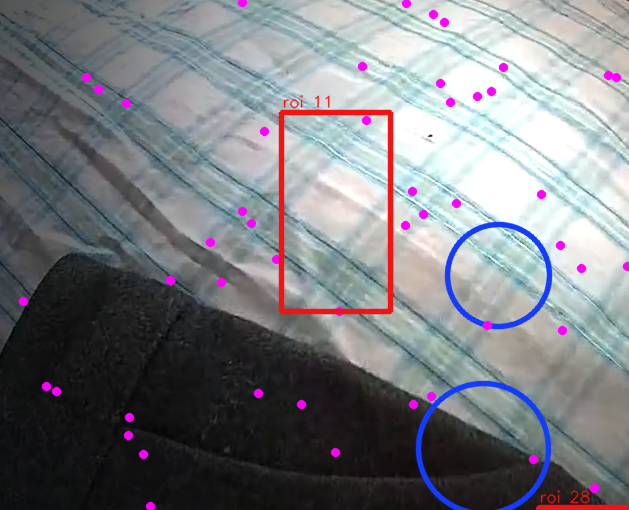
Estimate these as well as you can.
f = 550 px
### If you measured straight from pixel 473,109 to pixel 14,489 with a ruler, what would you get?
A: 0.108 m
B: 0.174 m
B

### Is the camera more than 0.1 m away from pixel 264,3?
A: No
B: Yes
B

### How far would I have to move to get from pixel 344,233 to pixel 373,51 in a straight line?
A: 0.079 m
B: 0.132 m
A

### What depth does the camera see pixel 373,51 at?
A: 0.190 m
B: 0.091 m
A

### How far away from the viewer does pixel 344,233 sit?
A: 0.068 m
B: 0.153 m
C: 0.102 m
B

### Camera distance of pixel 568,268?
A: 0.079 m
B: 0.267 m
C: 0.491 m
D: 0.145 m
D

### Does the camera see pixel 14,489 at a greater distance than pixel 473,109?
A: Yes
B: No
B

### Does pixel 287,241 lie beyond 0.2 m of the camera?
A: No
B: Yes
A

